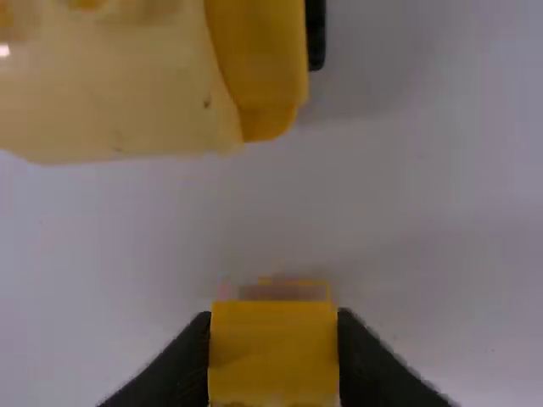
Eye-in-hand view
The z-distance from the camera to the surface at (227, 392) is 0.08m.
The straight-line distance between the yellow block at (273, 364) and the surface at (378, 113) is 0.06m.
The 3D distance between the surface at (316, 344) and the surface at (32, 351) comes to 0.11m.
From the viewpoint of this photo, the surface at (343, 155) is 0.08m away.
Looking through the camera, the yellow block at (273, 364) is about 0.08m away.
